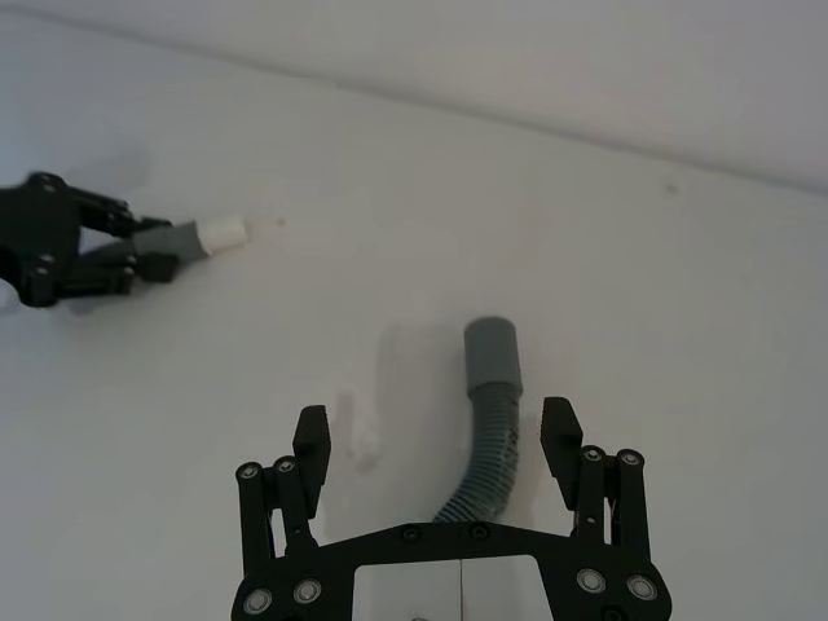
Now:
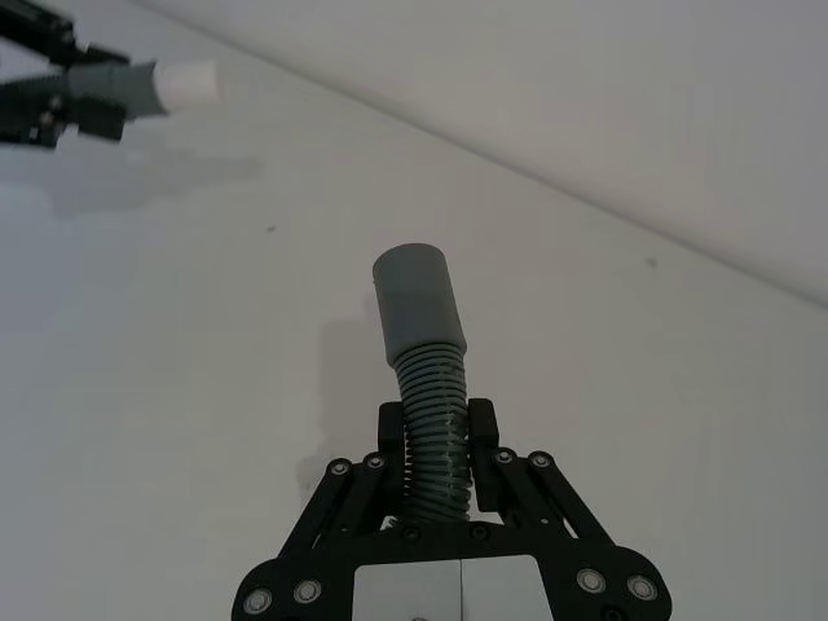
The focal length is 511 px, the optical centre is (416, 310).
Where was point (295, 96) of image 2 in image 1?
[287, 95]
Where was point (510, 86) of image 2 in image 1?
[493, 41]
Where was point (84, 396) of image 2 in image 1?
[130, 403]
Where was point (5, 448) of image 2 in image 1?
[68, 459]
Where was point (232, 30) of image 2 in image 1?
[219, 46]
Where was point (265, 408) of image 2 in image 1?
[298, 389]
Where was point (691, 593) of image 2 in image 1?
[755, 512]
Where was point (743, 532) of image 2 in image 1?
[804, 445]
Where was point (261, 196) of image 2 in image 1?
[268, 194]
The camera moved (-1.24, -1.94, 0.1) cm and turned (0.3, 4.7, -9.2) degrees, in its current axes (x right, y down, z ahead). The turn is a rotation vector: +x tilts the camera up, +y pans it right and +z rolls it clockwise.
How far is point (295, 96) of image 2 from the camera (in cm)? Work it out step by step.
Same point in image 1: (287, 95)
Lens distortion: small
Corrected for the turn = (287, 95) rotated by (-0.3, -4.7, 9.2) degrees = (279, 72)
Disparity in y = 72 - 96 = -24 px
Pixels from centre = 72 - 310 = -238 px
Depth = (focal length * move down - pixels from centre * move ahead) / disparity = (511 * (-1.94) - (-238) * 0.1) / (-24) = (-991.34 - (-23.8)) / (-24) = -967.54 / (-24) = 40.3 cm
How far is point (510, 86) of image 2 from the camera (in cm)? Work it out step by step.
Same point in image 1: (493, 41)
Lens distortion: small
Corrected for the turn = (493, 41) rotated by (-0.3, -4.7, 9.2) degrees = (492, 60)
Disparity in y = 60 - 86 = -26 px
Pixels from centre = 60 - 310 = -250 px
Depth = (focal length * move down - pixels from centre * move ahead) / disparity = (511 * (-1.94) - (-250) * 0.1) / (-26) = (-991.34 - (-25)) / (-26) = -966.34 / (-26) = 37.2 cm
